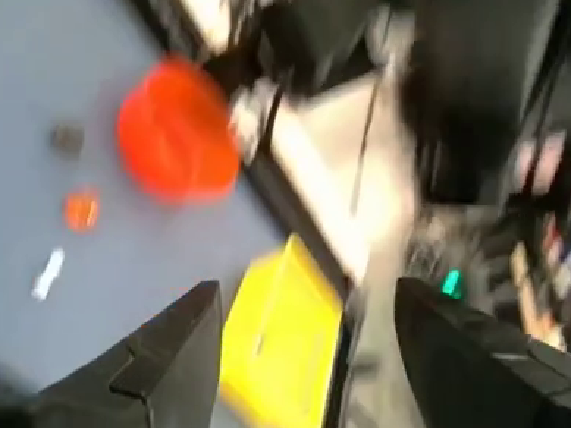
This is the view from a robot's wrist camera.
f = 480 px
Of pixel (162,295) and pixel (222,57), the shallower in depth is pixel (162,295).
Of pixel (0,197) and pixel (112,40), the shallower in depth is pixel (0,197).
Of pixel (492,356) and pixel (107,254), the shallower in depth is pixel (492,356).
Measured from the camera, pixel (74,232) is 12.8 inches away.
